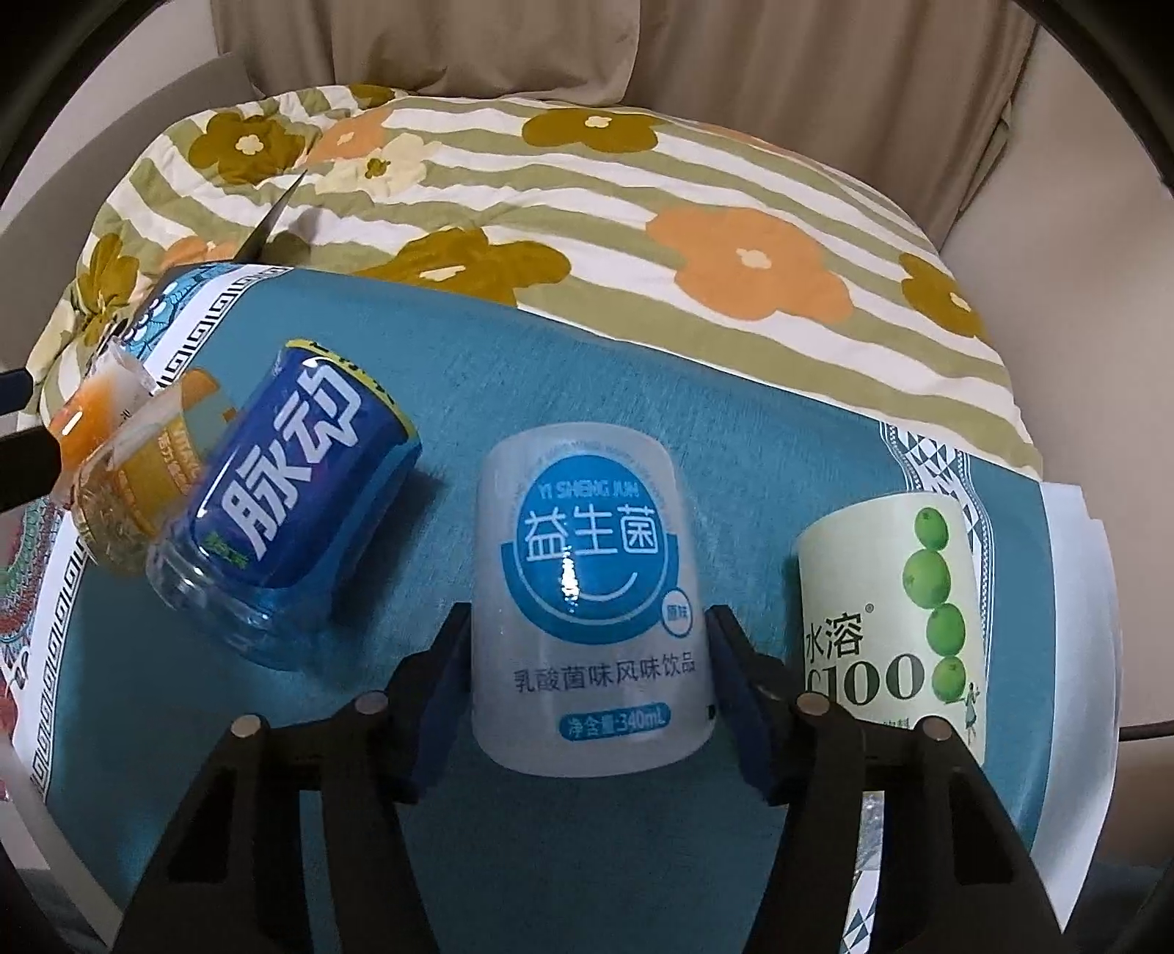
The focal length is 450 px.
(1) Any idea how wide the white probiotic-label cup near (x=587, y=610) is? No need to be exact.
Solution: Around 51 mm, I'd say.
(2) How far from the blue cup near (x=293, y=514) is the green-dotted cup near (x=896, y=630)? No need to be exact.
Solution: ~160 mm
